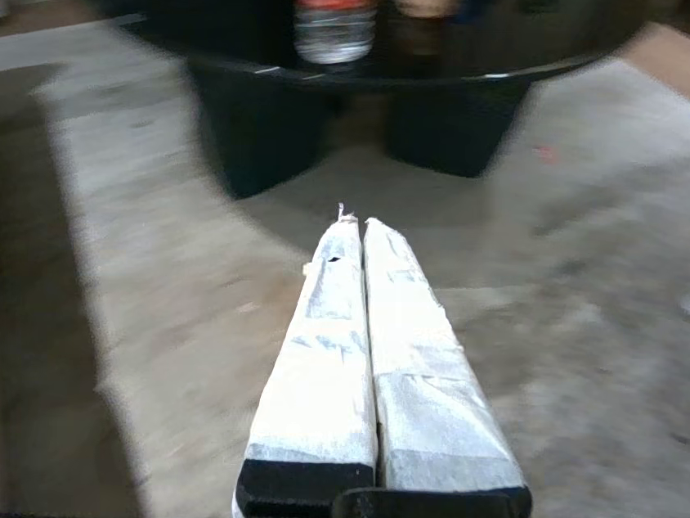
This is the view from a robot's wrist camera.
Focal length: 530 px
Can you tell how far the spot at pixel (266, 38) is from the camera?
[a] 99 cm [b] 156 cm [c] 63 cm [d] 245 cm
-> c
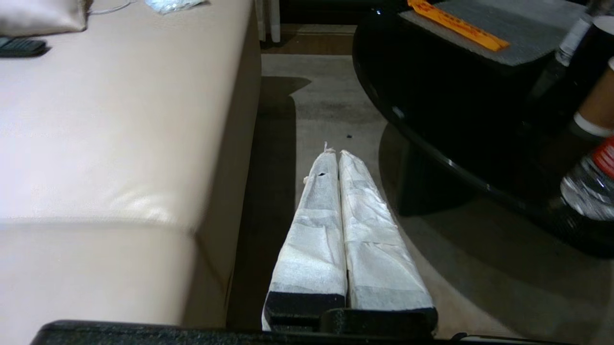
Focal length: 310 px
Can you tell how far the spot at pixel (460, 208) is from the camera?
[a] 44 cm [b] 90 cm
-> b
